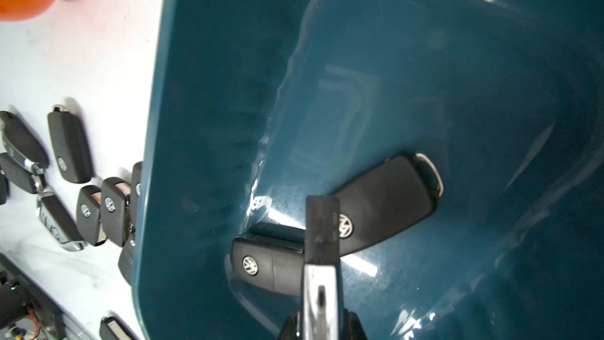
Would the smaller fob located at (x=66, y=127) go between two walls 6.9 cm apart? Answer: Yes.
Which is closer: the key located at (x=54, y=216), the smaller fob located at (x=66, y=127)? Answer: The smaller fob.
